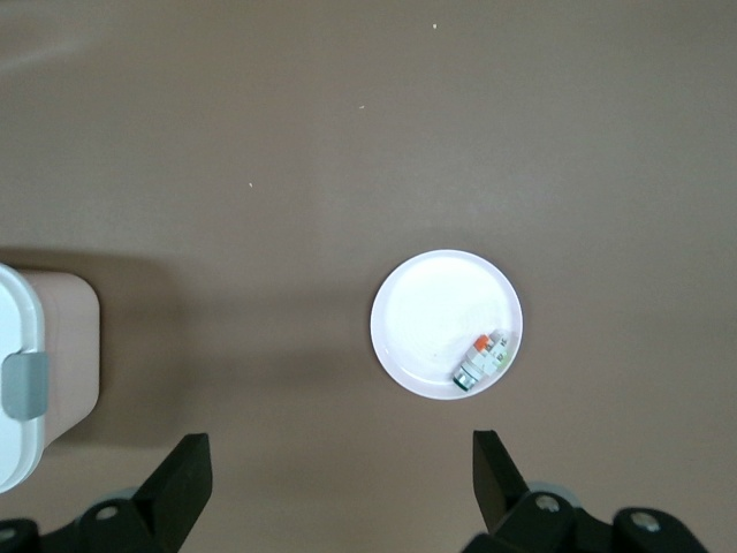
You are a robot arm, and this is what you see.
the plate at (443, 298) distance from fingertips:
16in
